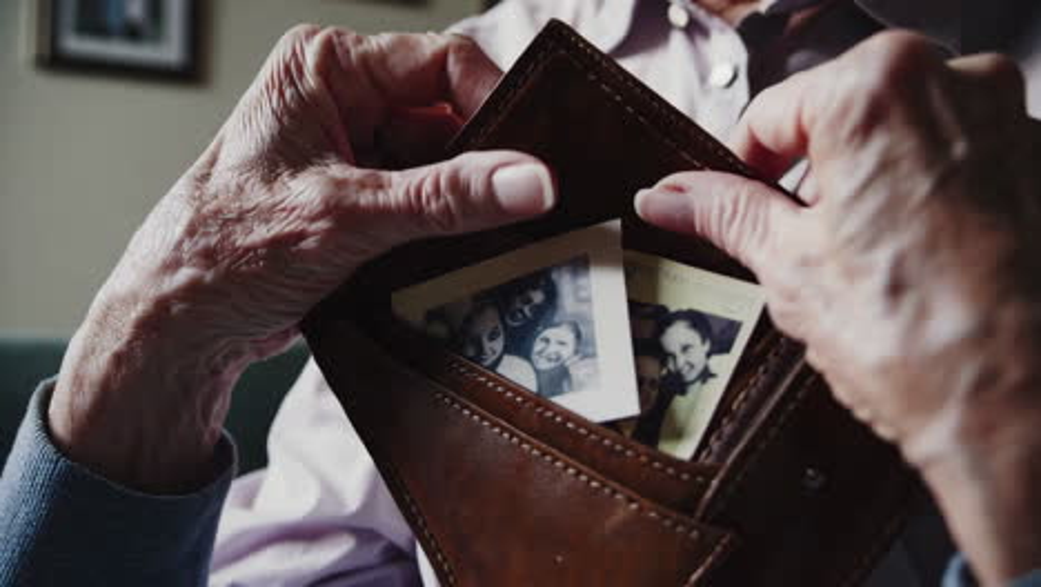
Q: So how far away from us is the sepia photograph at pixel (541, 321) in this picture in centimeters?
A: about 36.6cm
